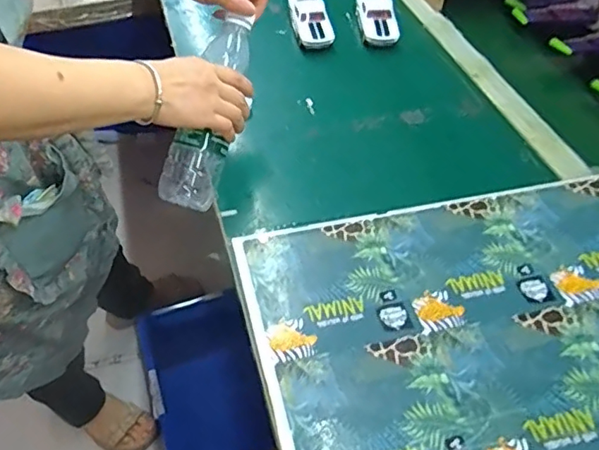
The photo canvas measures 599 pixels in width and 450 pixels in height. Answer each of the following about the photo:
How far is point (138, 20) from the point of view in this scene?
4.313 feet

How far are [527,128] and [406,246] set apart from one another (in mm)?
271

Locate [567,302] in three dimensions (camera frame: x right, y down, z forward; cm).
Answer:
(25.4, 7.3, 55.0)

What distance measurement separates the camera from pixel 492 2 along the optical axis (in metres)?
0.888

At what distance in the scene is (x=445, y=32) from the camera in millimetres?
855

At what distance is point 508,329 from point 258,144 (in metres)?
0.347

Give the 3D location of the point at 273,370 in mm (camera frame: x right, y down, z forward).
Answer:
(-25, 129, 479)

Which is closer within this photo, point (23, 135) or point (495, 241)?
point (23, 135)

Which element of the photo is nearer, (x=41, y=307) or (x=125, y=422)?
(x=41, y=307)

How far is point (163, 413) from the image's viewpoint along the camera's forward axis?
1.143 meters

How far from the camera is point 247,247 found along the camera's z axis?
56.3 cm

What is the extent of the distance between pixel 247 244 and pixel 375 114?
275mm

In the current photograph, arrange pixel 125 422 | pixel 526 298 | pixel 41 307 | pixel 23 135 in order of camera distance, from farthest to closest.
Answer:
1. pixel 125 422
2. pixel 41 307
3. pixel 526 298
4. pixel 23 135

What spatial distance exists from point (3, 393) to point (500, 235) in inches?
25.05

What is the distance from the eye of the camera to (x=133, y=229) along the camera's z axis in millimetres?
1415

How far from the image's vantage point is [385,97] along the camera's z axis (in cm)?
74.1

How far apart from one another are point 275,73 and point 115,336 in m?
0.804

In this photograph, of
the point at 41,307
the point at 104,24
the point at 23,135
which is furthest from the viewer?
the point at 104,24

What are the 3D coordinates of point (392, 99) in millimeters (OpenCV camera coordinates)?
(124, -172, 739)

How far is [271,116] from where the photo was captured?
0.704 metres

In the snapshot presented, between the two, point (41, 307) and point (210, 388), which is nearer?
point (41, 307)

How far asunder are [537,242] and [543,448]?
0.218 m

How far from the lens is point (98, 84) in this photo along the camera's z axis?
409mm
